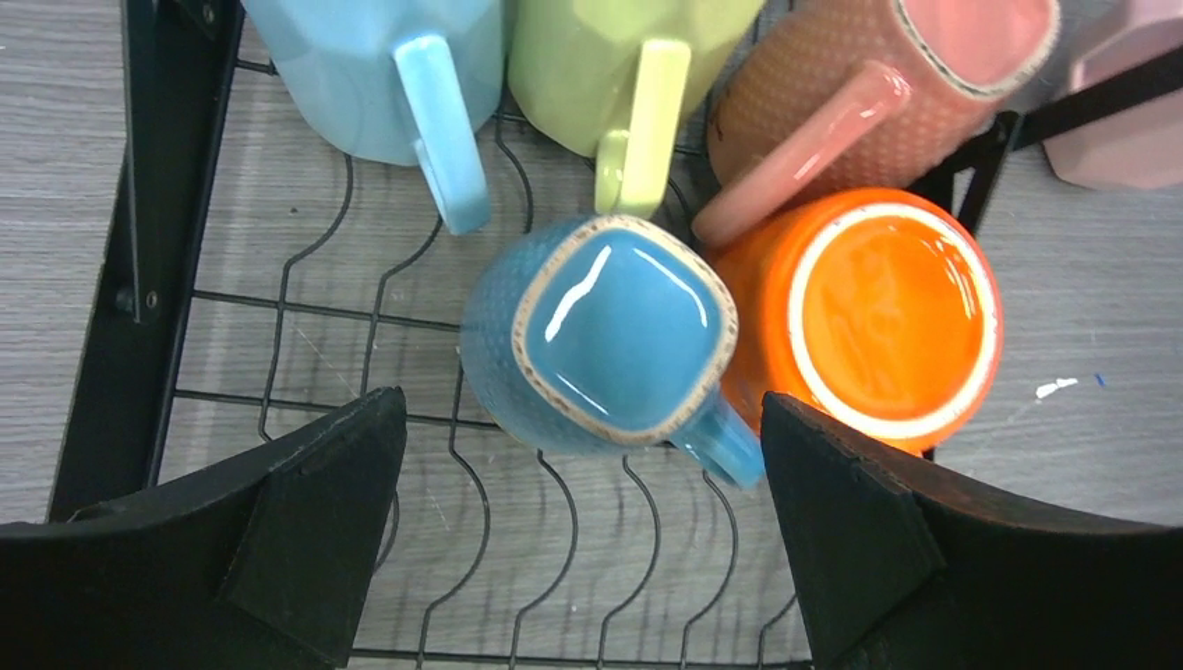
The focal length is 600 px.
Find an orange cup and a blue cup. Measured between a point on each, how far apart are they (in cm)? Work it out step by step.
Orange cup: pixel (880, 314), depth: about 17.9 cm
Blue cup: pixel (614, 335), depth: about 14.0 cm
Difference in the image plane: about 8.1 cm
Depth difference = 17.9 - 14.0 = 3.9 cm
Total distance = sqrt(difference in the image plane^2 + depth difference^2) = sqrt(8.1^2 + 3.9^2) = 9.0 cm
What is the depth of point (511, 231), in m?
0.267
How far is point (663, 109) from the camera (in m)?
0.183
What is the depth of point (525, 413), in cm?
14.9
